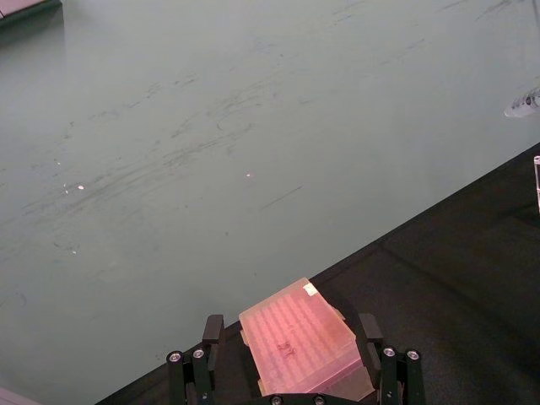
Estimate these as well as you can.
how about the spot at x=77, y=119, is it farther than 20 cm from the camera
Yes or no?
Yes
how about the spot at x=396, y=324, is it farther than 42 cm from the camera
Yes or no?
No
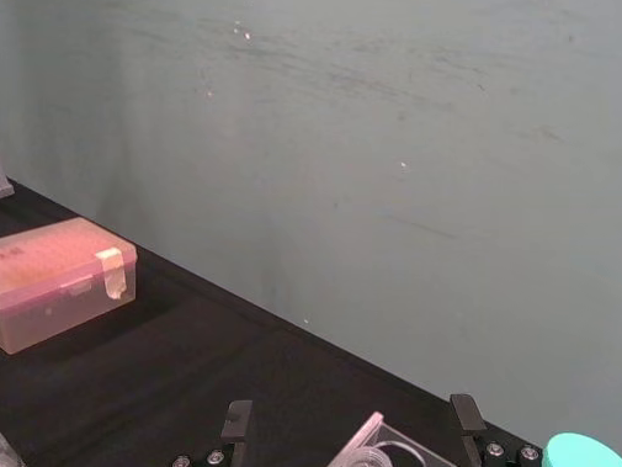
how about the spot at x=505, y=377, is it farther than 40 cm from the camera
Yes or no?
Yes
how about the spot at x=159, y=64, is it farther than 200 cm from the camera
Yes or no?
No
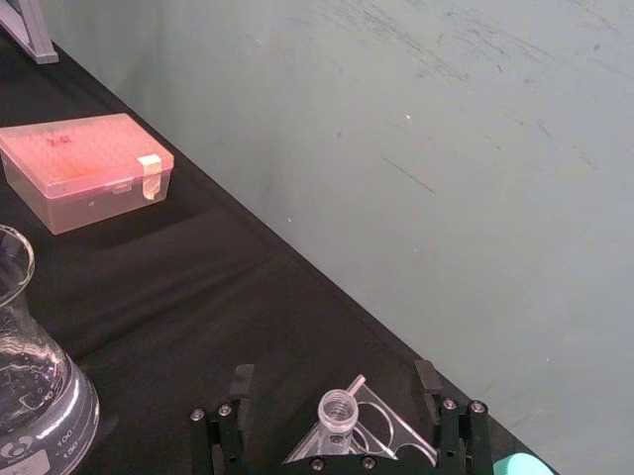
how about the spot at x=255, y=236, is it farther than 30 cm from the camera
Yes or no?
Yes
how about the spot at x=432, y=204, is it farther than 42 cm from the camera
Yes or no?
Yes
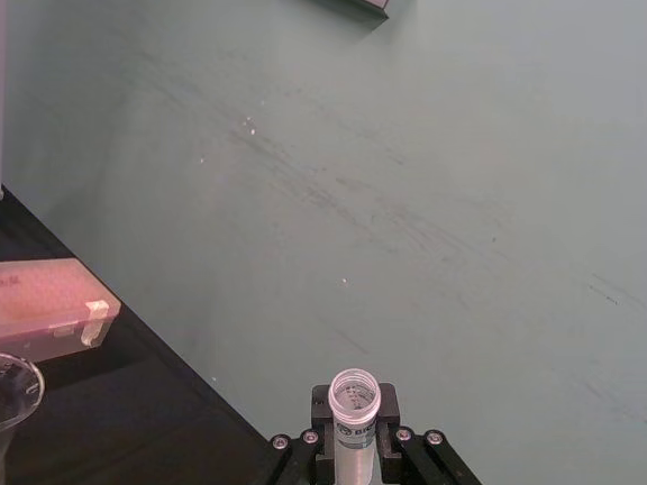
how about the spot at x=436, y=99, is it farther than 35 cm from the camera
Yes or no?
Yes
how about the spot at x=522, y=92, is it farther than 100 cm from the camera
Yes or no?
No
